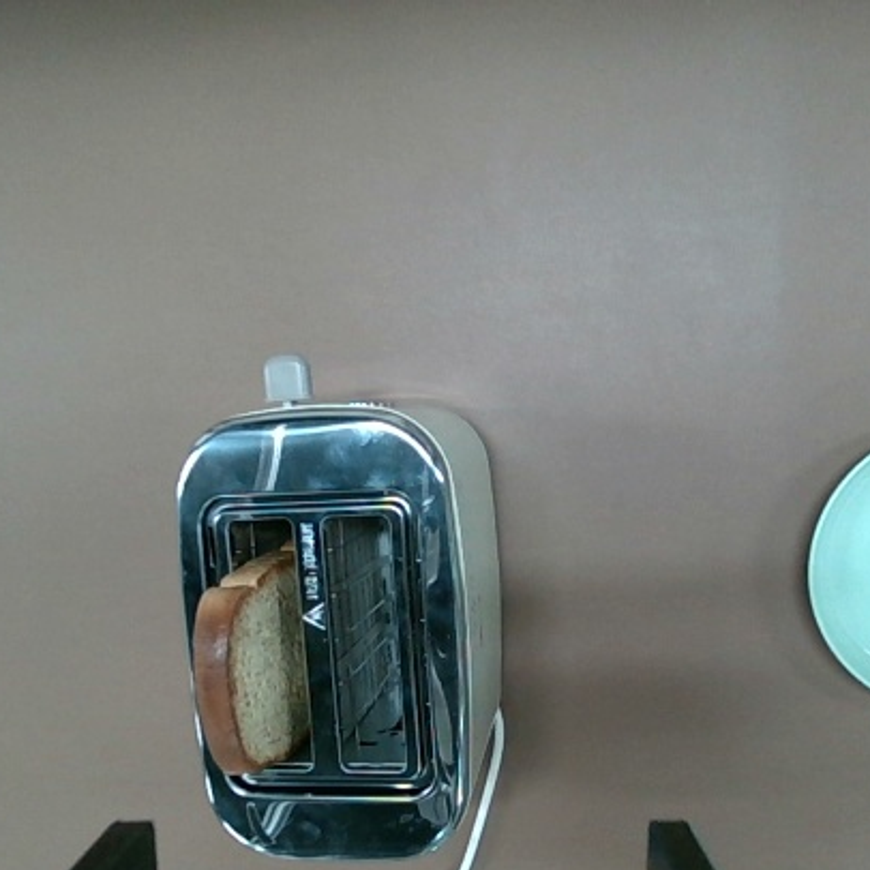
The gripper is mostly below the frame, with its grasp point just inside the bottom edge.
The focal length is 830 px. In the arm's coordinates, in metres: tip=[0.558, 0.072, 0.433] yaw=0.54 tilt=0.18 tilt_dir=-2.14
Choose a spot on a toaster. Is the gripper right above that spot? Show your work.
Toaster: at (373, 491)
Where the gripper would land: (545, 507)
Gap right in the picture ≈ -0.076 m
Gap up in the picture ≈ 0.035 m
Picture right, in the arm's axes = (cos(yaw), sin(yaw)) = (cos(0.54), sin(0.54)) = (0.858, 0.514)
Picture up, in the arm's axes = (-sin(yaw), cos(yaw)) = (-0.514, 0.858)
Move = gap right × picture right + gap up × picture up = -0.076 × (0.858, 0.514) + 0.035 × (-0.514, 0.858) = (-0.083, -0.009) m
New position = tip + move = (0.558, 0.072) + (-0.083, -0.009) = (0.475, 0.063) m
Length of the move = √((-0.083)² + (-0.009)²) = 0.083 m
Lined up (within 0.02 m)? 0.083 ≥ 0.02, so no
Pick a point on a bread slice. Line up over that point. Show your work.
Bread slice: at (249, 633)
Where the gripper would land: (545, 507)
Gap right in the picture ≈ -0.136 m
Gap up in the picture ≈ -0.034 m
Picture right, in the arm's axes = (cos(yaw), sin(yaw)) = (cos(0.54), sin(0.54)) = (0.858, 0.514)
Picture up, in the arm's axes = (-sin(yaw), cos(yaw)) = (-0.514, 0.858)
Move = gap right × picture right + gap up × picture up = -0.136 × (0.858, 0.514) + (-0.034) × (-0.514, 0.858) = (-0.099, -0.099) m
New position = tip + move = (0.558, 0.072) + (-0.099, -0.099) = (0.459, -0.027) m
Length of the move = √((-0.099)² + (-0.099)²) = 0.140 m
Lined up to begin with (within 0.02 m)? 0.140 ≥ 0.02, so no
